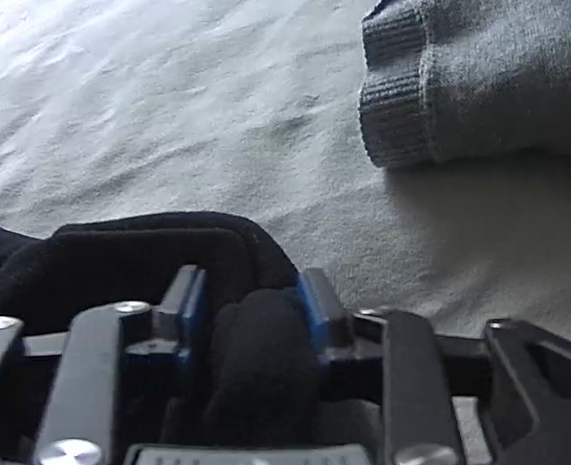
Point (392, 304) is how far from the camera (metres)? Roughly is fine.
About 0.17 metres
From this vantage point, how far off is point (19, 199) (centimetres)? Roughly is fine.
About 27 centimetres
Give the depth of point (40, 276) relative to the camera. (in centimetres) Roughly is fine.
About 16 centimetres
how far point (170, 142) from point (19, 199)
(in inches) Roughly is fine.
About 3 inches
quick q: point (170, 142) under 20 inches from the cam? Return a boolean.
True
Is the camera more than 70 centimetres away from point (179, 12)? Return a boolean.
False
